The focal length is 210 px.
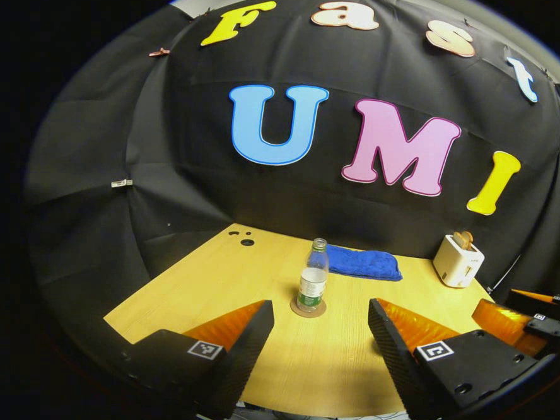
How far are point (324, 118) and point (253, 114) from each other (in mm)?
242

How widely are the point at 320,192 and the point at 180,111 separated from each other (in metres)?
0.725

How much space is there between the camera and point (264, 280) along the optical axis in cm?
58.5

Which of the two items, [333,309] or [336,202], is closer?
[333,309]

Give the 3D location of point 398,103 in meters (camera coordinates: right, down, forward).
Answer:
(0.343, -0.380, 0.459)

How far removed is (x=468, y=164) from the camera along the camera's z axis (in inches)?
17.08

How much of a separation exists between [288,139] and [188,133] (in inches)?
17.52

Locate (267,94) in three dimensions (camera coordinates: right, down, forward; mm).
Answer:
(-65, -437, 577)

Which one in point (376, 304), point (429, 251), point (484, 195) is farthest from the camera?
point (429, 251)

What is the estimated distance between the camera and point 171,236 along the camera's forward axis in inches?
34.33

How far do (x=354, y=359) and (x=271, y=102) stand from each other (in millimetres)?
844

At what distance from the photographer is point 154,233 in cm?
83.5

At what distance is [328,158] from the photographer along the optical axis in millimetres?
609

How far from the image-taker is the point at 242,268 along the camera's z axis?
2.091 ft

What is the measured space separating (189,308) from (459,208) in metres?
0.933

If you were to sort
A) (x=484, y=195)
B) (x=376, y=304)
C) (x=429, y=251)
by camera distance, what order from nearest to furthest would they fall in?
(x=376, y=304)
(x=484, y=195)
(x=429, y=251)

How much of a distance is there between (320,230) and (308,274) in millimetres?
364

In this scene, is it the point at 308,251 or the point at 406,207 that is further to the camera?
the point at 308,251

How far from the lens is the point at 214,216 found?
0.877m

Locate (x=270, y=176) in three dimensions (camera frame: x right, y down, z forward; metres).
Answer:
(-0.035, -0.131, 0.703)

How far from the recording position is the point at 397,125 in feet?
1.584

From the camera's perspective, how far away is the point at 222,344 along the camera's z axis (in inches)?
3.35

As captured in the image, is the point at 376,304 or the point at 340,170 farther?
the point at 340,170
